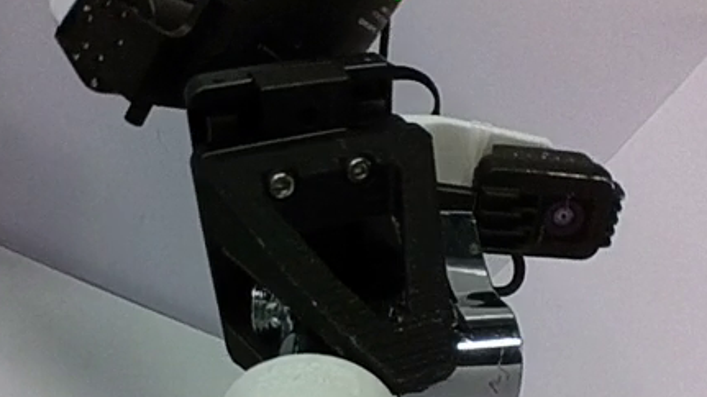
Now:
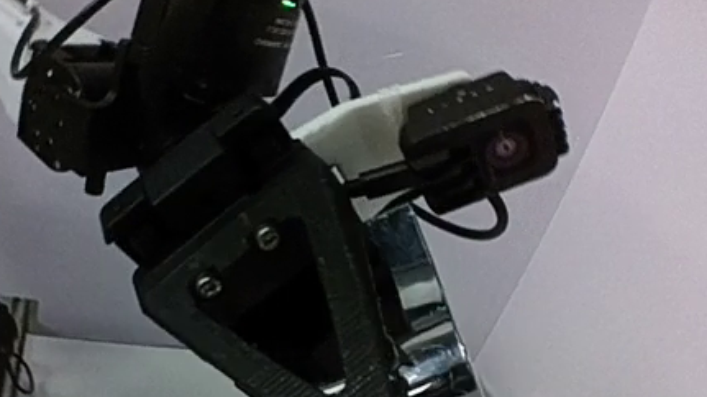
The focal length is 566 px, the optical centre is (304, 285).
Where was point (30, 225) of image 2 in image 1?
out of view
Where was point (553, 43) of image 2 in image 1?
[549, 116]
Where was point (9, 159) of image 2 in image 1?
out of view
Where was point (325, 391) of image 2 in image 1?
moved
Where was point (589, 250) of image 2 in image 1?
hidden
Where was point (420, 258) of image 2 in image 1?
moved
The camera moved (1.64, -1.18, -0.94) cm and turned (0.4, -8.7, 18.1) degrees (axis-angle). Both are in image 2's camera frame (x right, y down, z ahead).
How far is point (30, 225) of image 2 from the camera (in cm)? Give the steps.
Match in image 1: out of view, so can't triangulate
Depth ≈ 64.0 cm
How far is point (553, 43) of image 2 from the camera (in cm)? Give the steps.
Match in image 1: (549, 116)
Lens distortion: too large to triangulate
Depth ≈ 69.7 cm
